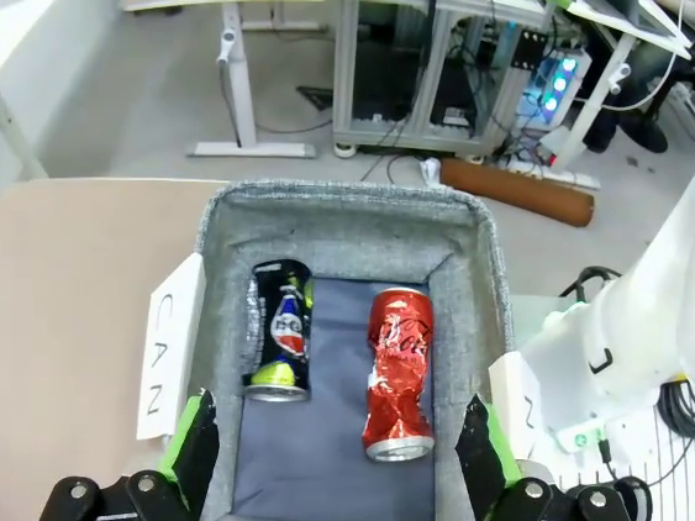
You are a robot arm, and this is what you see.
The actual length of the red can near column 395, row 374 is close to 137mm.
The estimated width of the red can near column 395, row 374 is 44mm.
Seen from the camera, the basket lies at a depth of 356mm.
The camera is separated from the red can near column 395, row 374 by 331mm.
